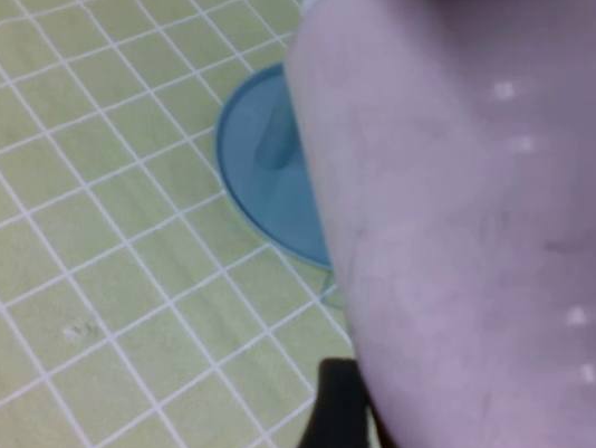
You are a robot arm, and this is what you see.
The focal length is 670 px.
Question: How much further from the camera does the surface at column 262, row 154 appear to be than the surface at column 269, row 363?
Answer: 2.8 inches.

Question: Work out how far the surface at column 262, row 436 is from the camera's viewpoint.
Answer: 15.3 inches.

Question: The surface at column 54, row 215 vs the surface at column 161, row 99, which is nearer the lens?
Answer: The surface at column 54, row 215.

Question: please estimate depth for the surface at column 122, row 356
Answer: 15.4 inches.

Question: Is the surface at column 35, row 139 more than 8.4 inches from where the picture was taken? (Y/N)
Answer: Y.

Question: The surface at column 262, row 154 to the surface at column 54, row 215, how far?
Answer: 5.9 inches.

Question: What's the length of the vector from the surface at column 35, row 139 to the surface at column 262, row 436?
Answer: 9.8 inches.

